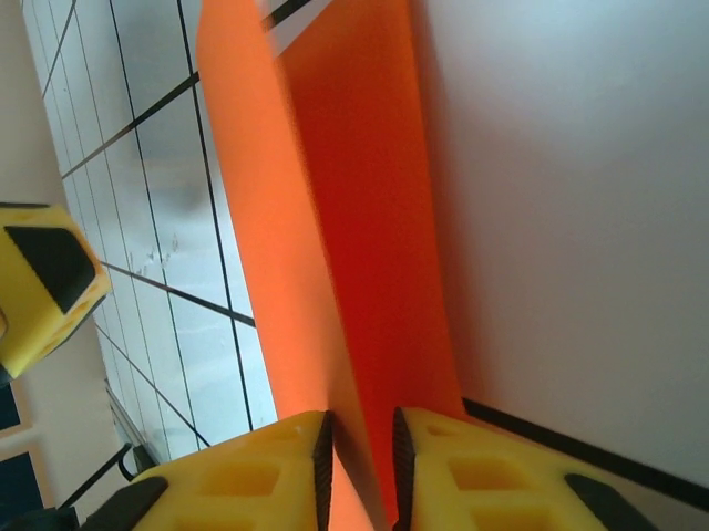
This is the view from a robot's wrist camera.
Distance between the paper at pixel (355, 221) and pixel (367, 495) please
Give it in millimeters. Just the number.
58
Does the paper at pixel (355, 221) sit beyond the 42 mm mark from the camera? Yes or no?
yes
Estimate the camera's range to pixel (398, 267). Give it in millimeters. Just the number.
93
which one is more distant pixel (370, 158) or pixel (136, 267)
pixel (136, 267)
